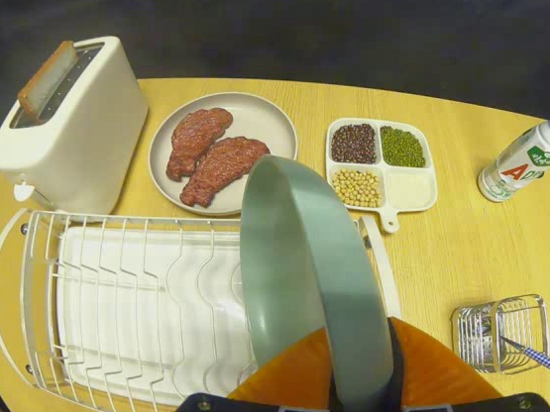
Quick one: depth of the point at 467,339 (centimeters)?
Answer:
Approx. 29.3cm
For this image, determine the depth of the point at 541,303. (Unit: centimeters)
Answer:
Approx. 24.5cm
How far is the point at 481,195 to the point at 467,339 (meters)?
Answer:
Approx. 0.257m
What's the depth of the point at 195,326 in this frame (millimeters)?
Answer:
Approx. 334mm
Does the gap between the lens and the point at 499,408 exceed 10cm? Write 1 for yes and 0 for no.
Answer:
0
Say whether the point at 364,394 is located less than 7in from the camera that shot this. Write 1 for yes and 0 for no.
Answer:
1
